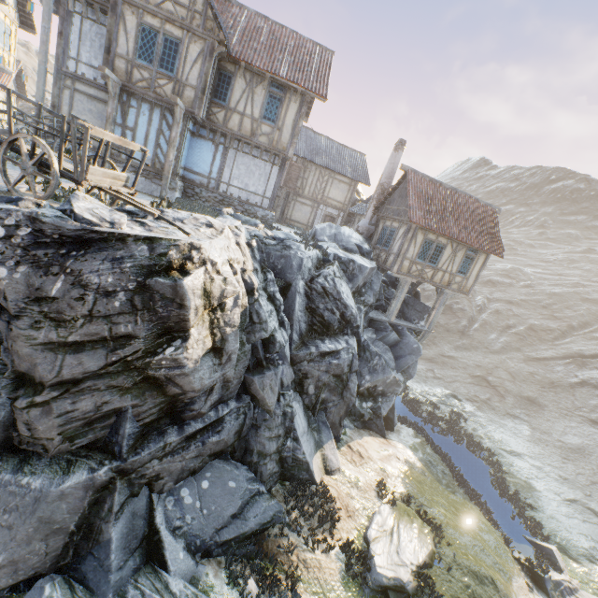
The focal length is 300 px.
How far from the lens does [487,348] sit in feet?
114

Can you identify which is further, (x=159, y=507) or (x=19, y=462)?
(x=159, y=507)

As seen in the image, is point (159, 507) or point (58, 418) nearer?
point (58, 418)

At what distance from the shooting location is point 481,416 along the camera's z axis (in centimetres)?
2472

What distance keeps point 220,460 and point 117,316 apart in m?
5.52

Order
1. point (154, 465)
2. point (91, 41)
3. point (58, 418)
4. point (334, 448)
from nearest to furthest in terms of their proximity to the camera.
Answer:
1. point (58, 418)
2. point (154, 465)
3. point (334, 448)
4. point (91, 41)

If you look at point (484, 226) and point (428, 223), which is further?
point (484, 226)

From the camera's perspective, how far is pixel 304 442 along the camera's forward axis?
1065 cm

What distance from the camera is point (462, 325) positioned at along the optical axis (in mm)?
37750

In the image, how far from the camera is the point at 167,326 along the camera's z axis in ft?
19.3

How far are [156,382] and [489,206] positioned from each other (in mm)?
22692

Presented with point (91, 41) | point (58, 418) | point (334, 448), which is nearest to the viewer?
point (58, 418)

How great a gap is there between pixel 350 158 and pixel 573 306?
3837 centimetres

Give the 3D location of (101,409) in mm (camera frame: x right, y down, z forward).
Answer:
(-3715, 2082, 5621)

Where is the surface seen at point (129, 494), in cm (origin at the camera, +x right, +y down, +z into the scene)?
(-369, 426, 650)

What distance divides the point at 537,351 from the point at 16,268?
43.3 m

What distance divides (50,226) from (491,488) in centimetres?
2328

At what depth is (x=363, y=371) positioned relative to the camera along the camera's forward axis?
49.9 ft

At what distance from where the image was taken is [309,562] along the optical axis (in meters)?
8.57

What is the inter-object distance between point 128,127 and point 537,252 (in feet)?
270

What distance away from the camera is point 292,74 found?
14.5 m

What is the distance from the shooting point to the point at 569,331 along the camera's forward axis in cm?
3691

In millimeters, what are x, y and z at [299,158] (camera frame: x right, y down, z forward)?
(40, -12103, 25734)
